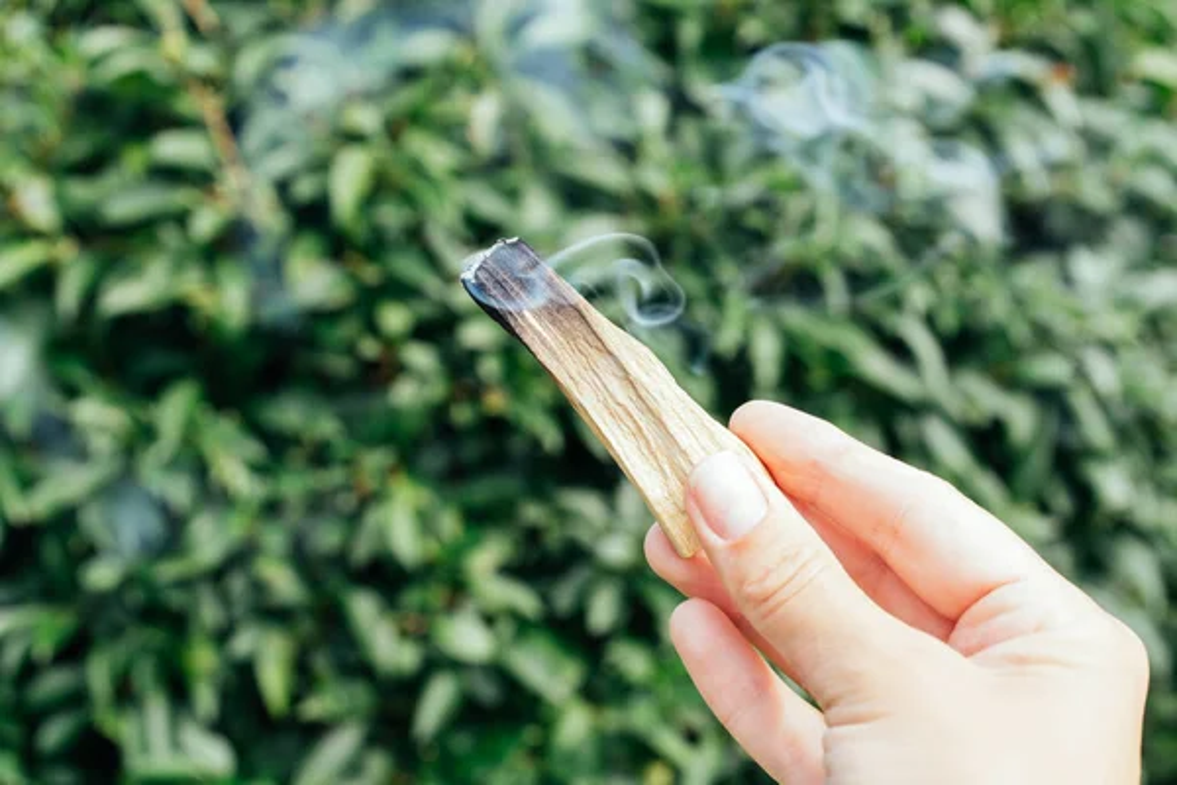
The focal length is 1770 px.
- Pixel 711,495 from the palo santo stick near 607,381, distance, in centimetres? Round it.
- roughly 3 centimetres
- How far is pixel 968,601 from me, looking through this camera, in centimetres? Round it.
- Its depth is about 38 centimetres.
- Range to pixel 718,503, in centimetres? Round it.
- It's about 35 centimetres away.
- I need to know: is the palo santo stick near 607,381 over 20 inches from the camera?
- no
